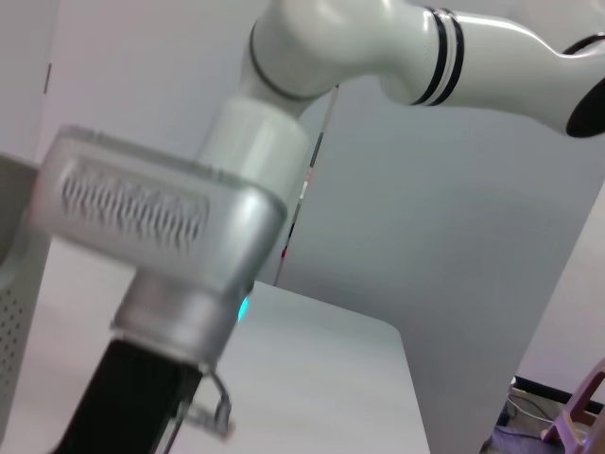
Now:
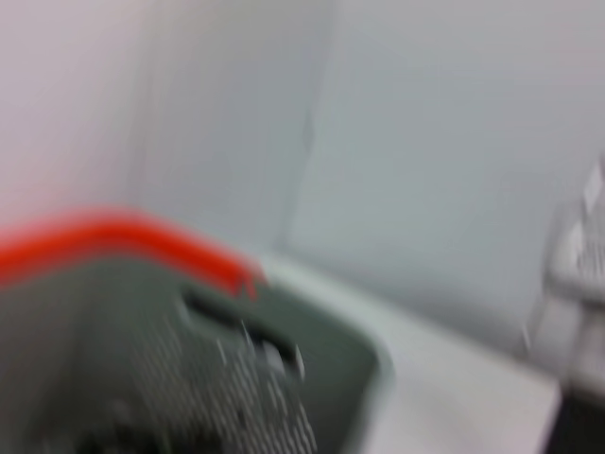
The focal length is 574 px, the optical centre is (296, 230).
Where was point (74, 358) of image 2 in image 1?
out of view
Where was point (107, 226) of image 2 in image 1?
out of view
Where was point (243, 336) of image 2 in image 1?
out of view
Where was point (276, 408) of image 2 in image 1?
out of view
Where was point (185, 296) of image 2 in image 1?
out of view
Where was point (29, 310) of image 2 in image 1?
out of view
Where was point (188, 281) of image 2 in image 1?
out of view
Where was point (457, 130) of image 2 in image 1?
[203, 87]
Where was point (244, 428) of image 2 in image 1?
out of view
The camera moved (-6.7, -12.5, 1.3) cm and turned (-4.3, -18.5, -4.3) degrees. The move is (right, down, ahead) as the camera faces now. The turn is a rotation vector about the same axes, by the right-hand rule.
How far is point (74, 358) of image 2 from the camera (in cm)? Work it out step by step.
Same point in image 1: out of view, so can't triangulate
Depth ≈ 48.5 cm
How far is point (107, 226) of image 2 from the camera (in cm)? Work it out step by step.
Same point in image 1: out of view, so can't triangulate
Depth ≈ 45.2 cm
